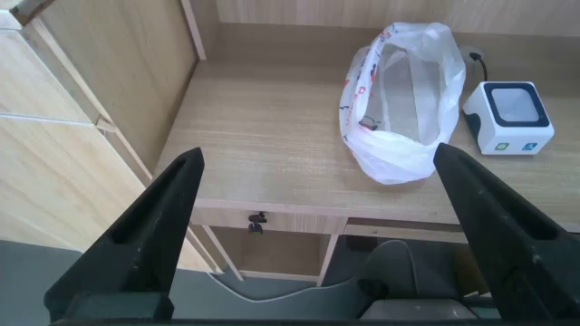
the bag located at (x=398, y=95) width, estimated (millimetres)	194
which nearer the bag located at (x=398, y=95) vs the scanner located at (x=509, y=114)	scanner
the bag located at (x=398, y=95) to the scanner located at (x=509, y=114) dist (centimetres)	18
